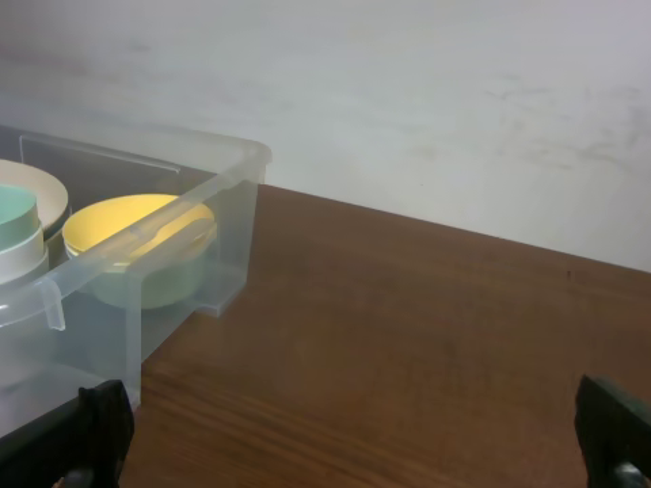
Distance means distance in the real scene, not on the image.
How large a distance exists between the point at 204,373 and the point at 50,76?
66.9 cm

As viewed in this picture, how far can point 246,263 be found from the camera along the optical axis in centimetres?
41.3

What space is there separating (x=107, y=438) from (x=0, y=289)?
9.13 inches

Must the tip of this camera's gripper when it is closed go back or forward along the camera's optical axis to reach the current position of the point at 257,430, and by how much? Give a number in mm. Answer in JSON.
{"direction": "forward", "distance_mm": 199}

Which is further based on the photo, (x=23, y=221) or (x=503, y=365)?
(x=503, y=365)

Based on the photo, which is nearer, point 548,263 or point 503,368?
point 503,368

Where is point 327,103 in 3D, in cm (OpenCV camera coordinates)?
(0.3, -19.2, 60.2)

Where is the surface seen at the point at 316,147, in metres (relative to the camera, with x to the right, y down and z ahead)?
(-0.012, -0.139, 0.634)

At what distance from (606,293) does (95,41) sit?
799 millimetres

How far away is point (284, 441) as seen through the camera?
0.946ft

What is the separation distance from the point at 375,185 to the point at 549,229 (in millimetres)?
242

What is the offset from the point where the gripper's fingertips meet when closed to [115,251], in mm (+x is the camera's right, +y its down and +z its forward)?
(-114, -31, 141)

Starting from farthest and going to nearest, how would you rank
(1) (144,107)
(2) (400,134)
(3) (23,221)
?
1. (1) (144,107)
2. (2) (400,134)
3. (3) (23,221)

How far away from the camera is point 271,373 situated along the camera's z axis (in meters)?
0.339

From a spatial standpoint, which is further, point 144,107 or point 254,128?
point 144,107

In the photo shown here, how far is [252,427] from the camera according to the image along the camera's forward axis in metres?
0.295

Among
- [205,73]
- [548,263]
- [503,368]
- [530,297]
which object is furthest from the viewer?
[205,73]

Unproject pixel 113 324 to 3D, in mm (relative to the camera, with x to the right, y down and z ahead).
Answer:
(-125, 48, 265)

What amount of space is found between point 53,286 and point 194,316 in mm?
195

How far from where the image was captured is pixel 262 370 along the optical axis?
34.1 cm

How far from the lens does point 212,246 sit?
341 mm

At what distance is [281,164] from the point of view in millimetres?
666

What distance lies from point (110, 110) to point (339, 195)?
0.410 m

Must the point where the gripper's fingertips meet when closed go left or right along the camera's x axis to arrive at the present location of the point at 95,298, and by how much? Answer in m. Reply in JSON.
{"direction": "left", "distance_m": 0.128}

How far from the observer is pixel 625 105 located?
47.9 cm

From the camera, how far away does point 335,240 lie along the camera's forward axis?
54.3cm

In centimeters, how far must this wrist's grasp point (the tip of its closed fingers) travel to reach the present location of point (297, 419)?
22.8
